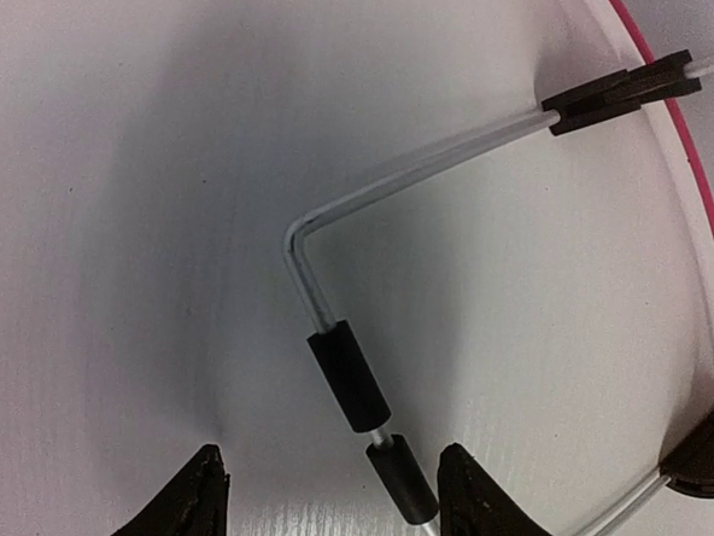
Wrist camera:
**Question:** Relative to the camera, is the spot at pixel column 117, row 159 farther off than the spot at pixel column 526, row 394?
**Answer:** no

**Question:** Of the spot at pixel column 116, row 495 and the spot at pixel column 515, row 444, which one is farther from the camera?
**Answer:** spot at pixel column 515, row 444

**Question:** how far away is the spot at pixel column 326, row 321 from the camera in this shot
Give it in m. Number only.
**Answer:** 0.106

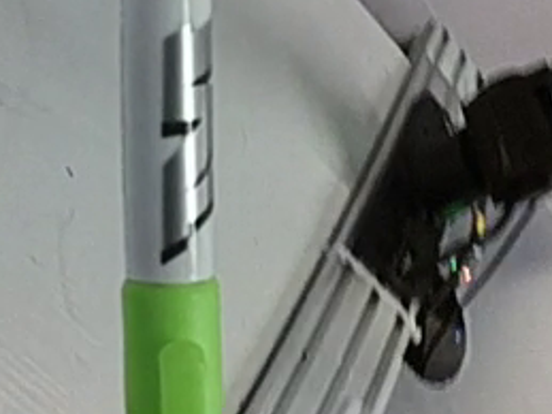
**Question:** Relative to the camera, is the spot at pixel column 241, row 299 farther off than the spot at pixel column 271, row 73?
**Answer:** no

**Question:** Of the spot at pixel column 126, row 50 and the spot at pixel column 52, row 378, which one is farther from the camera?
**Answer:** spot at pixel column 52, row 378

**Question:** how far away is the spot at pixel column 316, row 82 from the camera in this shot
Give it in m. Number only.
**Answer:** 0.565

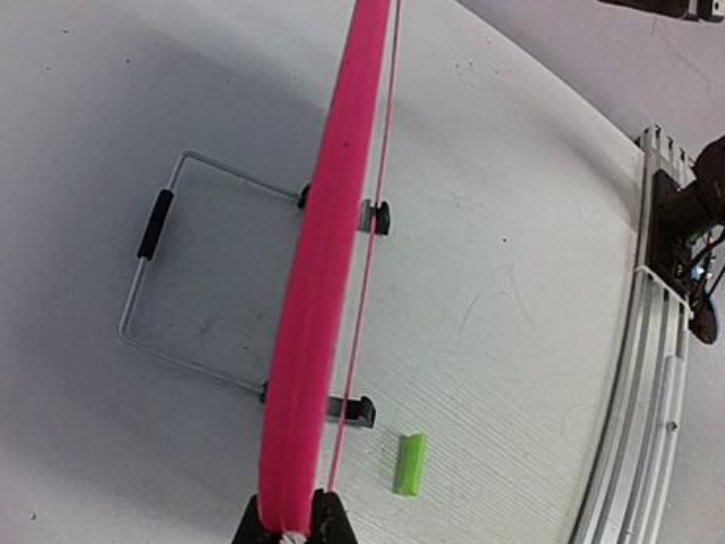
**Question:** Relative to the camera, is the spot at pixel column 170, row 494 farther off than the spot at pixel column 437, row 313?
**Answer:** no

**Question:** Of the spot at pixel column 326, row 16 and the spot at pixel column 460, row 238, which one is farther from the camera?
**Answer:** spot at pixel column 326, row 16

**Question:** how far away is the spot at pixel column 403, row 395 from the camera in this shot
Give it in m. Number only.
**Answer:** 0.374

